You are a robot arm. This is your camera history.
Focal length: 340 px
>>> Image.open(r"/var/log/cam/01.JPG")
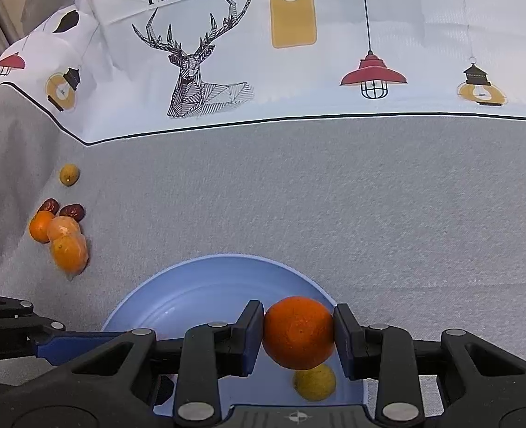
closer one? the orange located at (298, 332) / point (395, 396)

point (395, 396)

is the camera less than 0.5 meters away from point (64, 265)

yes

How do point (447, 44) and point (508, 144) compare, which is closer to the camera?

point (508, 144)

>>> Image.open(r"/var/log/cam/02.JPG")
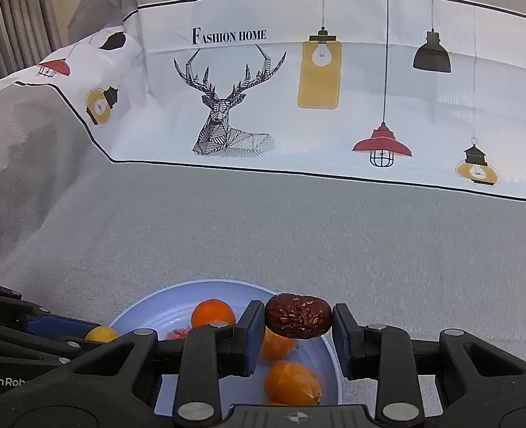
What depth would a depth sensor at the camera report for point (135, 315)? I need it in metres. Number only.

0.282

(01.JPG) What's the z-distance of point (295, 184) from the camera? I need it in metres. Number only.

0.325

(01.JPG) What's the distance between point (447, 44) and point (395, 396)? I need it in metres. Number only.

0.453

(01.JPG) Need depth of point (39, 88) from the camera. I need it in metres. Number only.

0.403

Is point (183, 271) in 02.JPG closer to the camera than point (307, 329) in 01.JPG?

no

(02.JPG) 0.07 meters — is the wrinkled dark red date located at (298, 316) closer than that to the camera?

no

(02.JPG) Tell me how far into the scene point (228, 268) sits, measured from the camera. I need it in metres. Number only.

0.340

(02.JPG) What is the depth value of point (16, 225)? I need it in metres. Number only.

0.386

